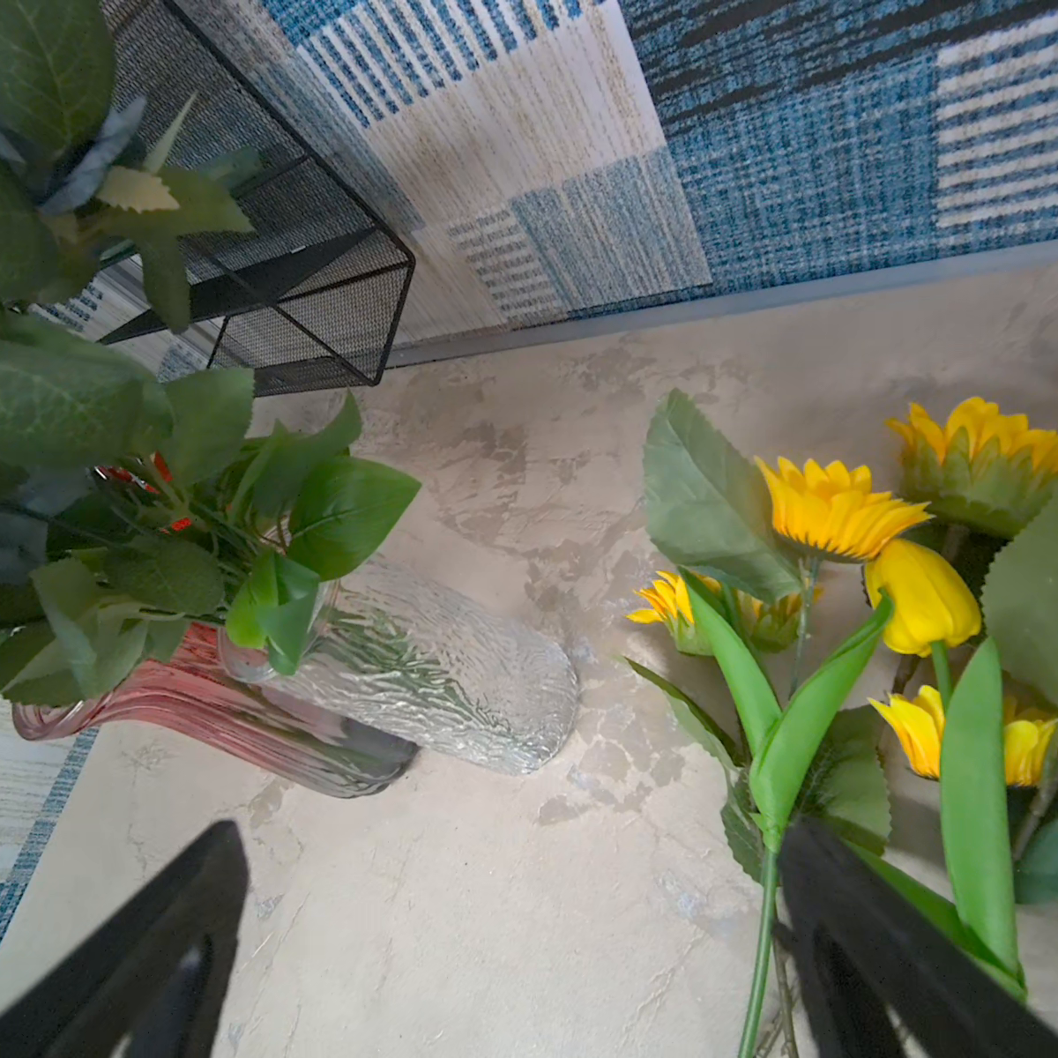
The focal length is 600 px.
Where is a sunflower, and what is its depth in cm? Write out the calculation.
Pixel: (843, 519)
Edges: (840, 560), (844, 465)
Size in pixels = √((844 − 840)² + (560 − 465)²) = 95 px
True size ≈ 4.0 cm
Depth = focal length × true size ÷ size in pixels = 600 × 4.0 ÷ 95 = 25.3 cm
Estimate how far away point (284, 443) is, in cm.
23.2
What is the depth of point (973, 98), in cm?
30.8
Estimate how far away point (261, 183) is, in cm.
48.5
